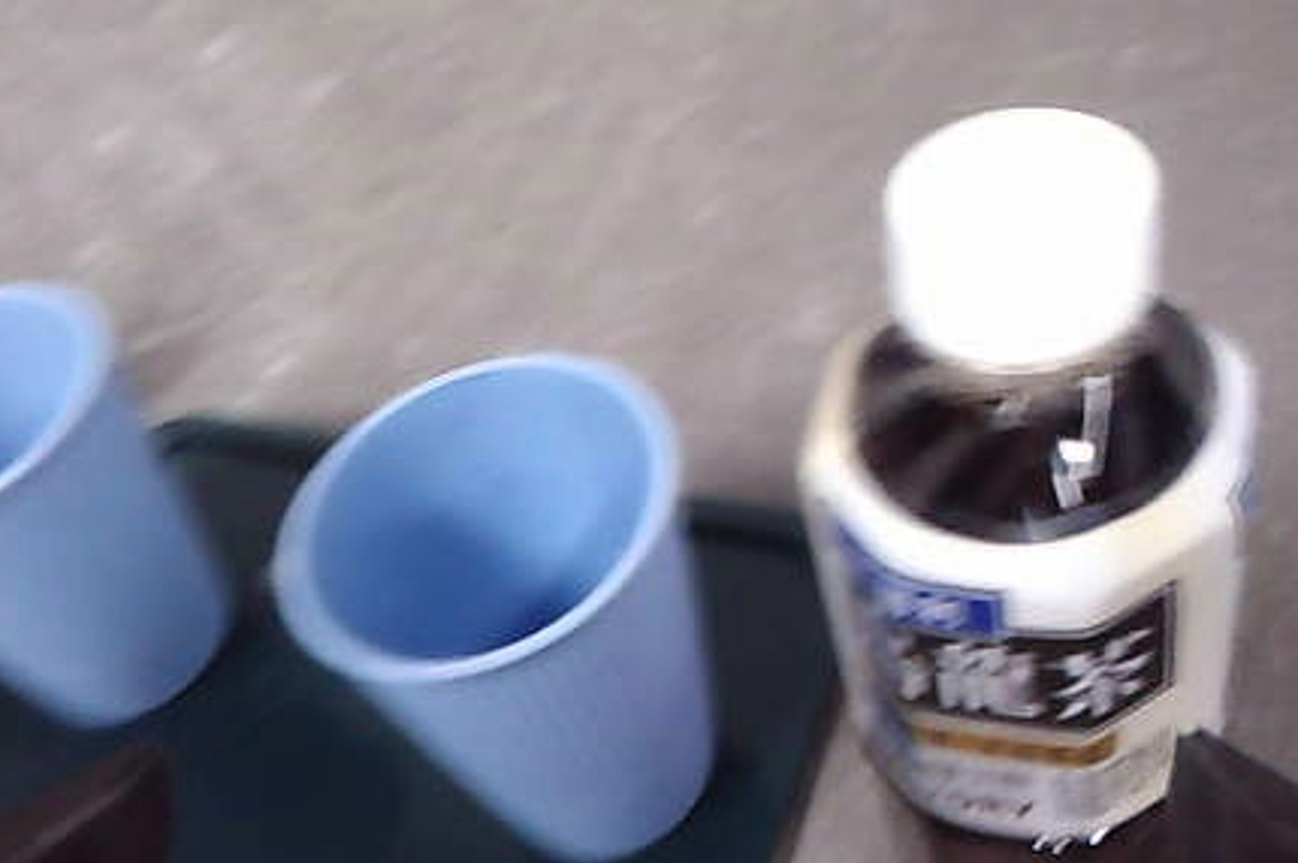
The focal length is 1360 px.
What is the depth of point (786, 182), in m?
0.491
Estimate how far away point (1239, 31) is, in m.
0.488
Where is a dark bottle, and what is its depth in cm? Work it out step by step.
Location: (1036, 614)
Endpoints: (813, 553), (1240, 594)
Apparent span = √((1240 - 813)² + (594 - 553)²) = 429 px
True span ≈ 6.1 cm
Distance = focal length × true span / apparent span = 1360 × 6.1 / 429 = 19.3 cm
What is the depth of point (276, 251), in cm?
52.8
